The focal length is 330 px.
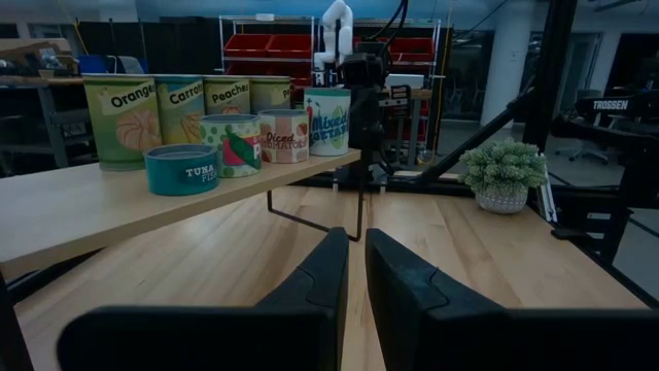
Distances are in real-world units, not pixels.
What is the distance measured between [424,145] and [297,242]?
10.391ft

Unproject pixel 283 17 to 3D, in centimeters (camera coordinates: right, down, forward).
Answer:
(-52.2, -185.5, 359.5)

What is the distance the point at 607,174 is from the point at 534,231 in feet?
12.436

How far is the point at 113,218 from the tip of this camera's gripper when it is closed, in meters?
0.216

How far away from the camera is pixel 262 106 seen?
48.2 centimetres

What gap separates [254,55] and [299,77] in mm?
517

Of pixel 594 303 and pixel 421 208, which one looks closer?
pixel 594 303

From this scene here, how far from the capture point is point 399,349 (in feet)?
0.244

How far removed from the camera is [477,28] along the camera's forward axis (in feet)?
13.443

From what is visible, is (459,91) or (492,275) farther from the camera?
(459,91)

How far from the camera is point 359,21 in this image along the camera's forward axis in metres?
3.593

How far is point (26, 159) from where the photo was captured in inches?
112.72

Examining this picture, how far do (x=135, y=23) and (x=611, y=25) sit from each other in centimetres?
544.7

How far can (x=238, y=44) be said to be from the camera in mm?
3515

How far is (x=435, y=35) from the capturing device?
3.517 m

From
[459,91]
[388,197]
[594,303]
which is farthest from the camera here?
[459,91]

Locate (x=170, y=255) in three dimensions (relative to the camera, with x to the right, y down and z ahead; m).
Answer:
(-0.229, 0.095, 0.471)

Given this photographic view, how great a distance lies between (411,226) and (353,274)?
0.625ft

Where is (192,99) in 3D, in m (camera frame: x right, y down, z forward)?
(-0.172, -0.109, 0.407)

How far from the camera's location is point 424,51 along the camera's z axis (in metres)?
3.456

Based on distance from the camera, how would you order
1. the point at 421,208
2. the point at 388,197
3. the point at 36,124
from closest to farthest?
the point at 421,208 → the point at 388,197 → the point at 36,124

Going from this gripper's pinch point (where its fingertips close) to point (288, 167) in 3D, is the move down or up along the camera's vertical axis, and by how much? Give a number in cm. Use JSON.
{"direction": "up", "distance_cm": 4.3}

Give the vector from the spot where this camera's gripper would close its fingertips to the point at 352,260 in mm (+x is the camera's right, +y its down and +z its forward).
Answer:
(20, 84, 366)

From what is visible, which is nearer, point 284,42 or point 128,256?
point 128,256

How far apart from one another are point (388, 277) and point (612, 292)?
49.8cm

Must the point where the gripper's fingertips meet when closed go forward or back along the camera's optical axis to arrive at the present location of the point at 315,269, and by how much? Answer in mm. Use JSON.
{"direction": "back", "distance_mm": 35}

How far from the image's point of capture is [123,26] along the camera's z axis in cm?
352.9
